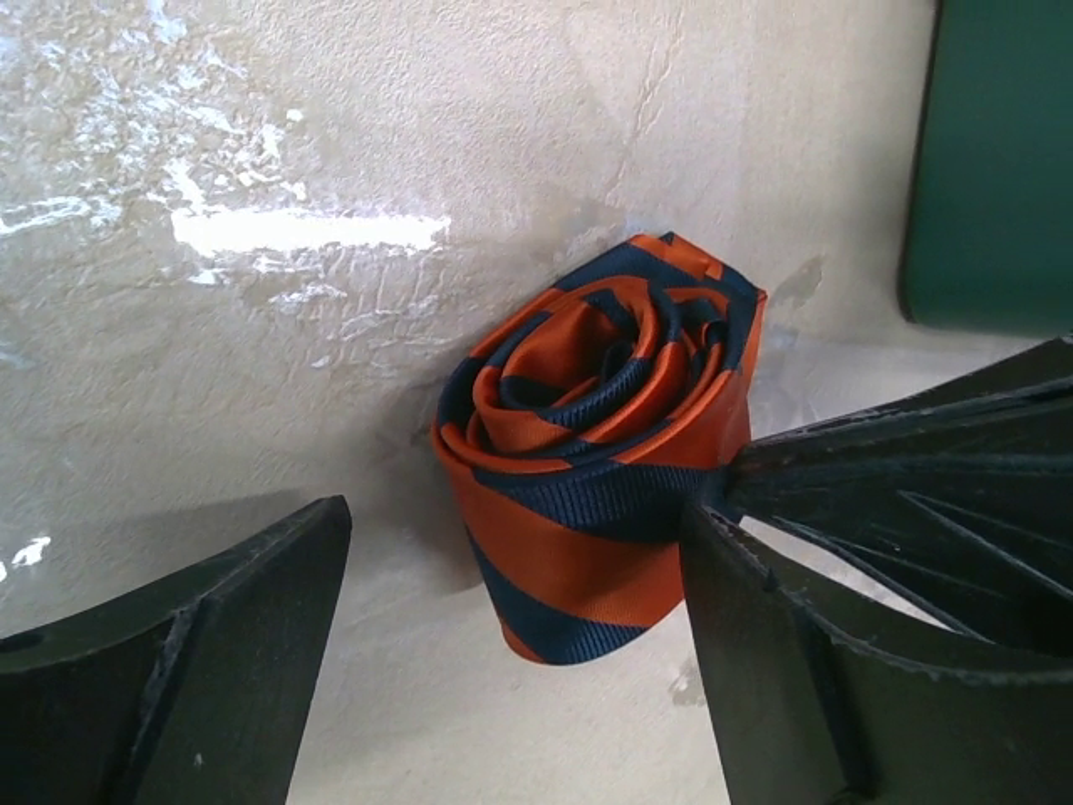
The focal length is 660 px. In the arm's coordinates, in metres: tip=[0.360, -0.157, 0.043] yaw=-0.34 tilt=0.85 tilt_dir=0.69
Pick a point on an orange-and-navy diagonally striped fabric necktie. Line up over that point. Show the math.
Orange-and-navy diagonally striped fabric necktie: pixel (590, 415)
Going straight down, the gripper lands at: (511, 515)
Error right in the image ≈ 0.009 m
Error up in the image ≈ 0.025 m
Image right, in the arm's axes = (cos(yaw), sin(yaw)) = (cos(-0.34), sin(-0.34)) = (0.943, -0.333)
Image up, in the arm's axes = (-sin(yaw), cos(yaw)) = (0.333, 0.943)
Move = error right × image right + error up × image up = 0.009 × (0.943, -0.333) + 0.025 × (0.333, 0.943) = (0.017, 0.021) m
Goal = tip + move = (0.360, -0.157) + (0.017, 0.021) = (0.377, -0.136) m
Length of the move = √(0.017² + 0.021²) = 0.027 m
Already lined up (within 0.02 m)? 0.027 ≥ 0.02, so no
